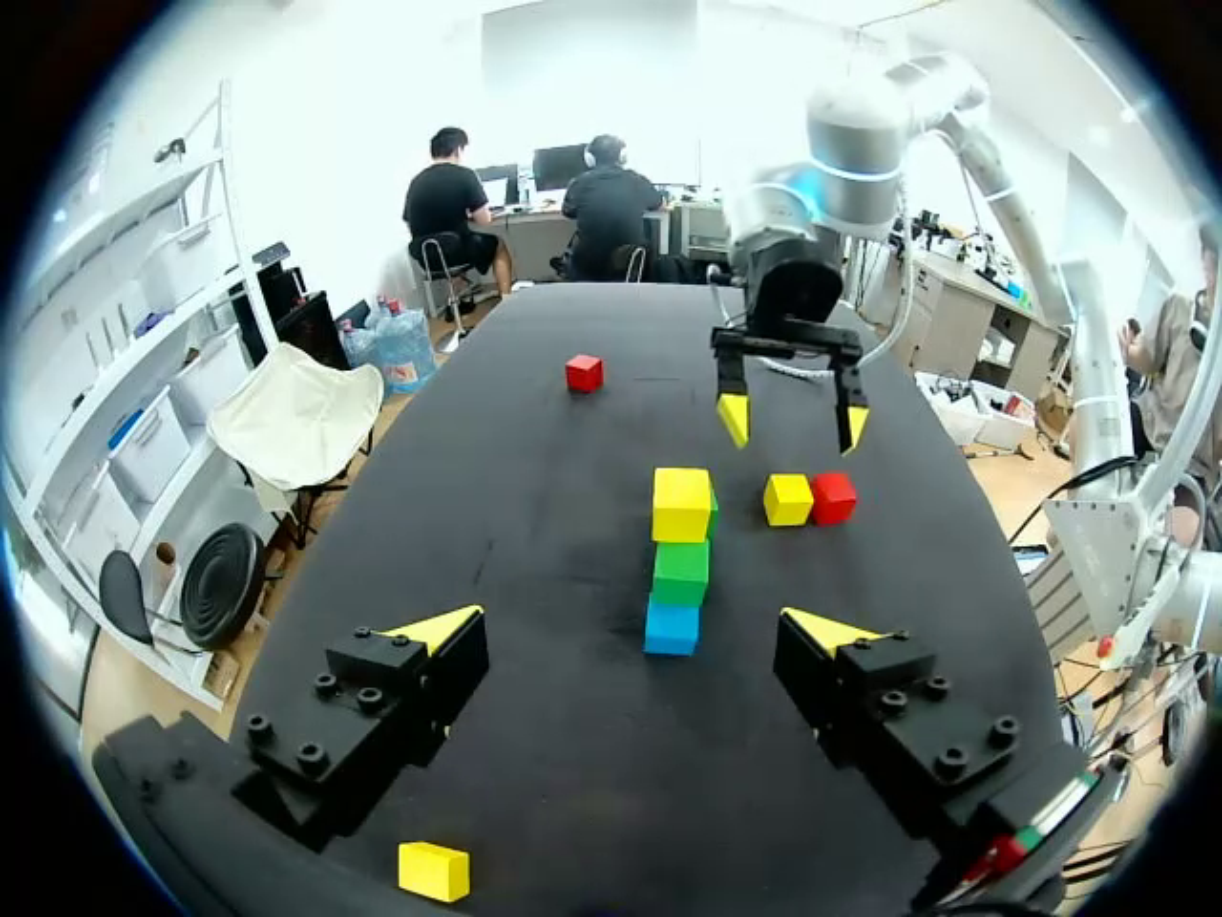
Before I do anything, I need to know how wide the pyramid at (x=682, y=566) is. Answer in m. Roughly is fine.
0.03 m
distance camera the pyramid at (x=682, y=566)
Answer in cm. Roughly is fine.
22 cm
